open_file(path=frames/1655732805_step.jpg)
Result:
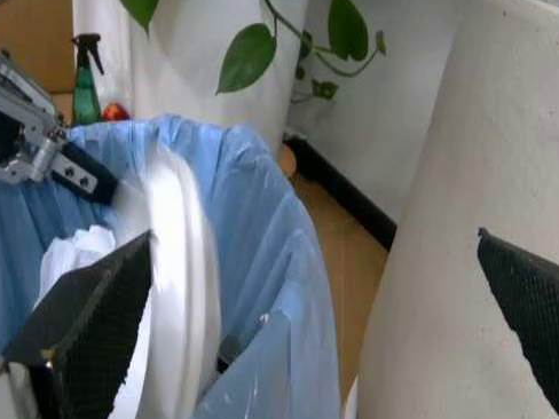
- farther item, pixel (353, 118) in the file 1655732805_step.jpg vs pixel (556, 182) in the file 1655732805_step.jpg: Pixel (353, 118) in the file 1655732805_step.jpg
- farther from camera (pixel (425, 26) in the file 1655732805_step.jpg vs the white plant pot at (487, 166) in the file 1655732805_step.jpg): Pixel (425, 26) in the file 1655732805_step.jpg
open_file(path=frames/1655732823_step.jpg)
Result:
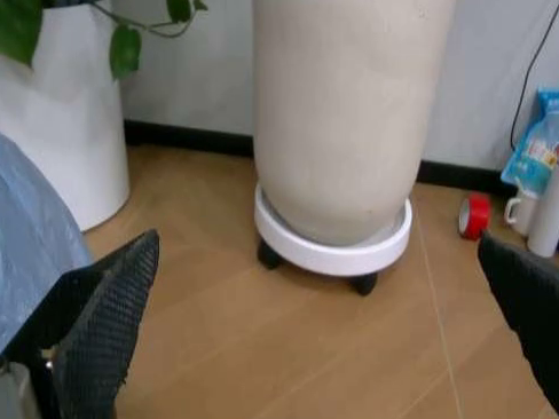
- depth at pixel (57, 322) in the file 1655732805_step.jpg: 7.9 cm
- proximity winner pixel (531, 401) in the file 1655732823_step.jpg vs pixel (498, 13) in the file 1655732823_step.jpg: Pixel (531, 401) in the file 1655732823_step.jpg
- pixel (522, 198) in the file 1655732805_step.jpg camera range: 21.6 cm
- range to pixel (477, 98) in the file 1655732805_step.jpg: 25.5 cm
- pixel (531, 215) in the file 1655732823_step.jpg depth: 100.7 cm
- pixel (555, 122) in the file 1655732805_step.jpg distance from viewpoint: 19.9 cm
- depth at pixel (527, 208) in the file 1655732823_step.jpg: 100.8 cm
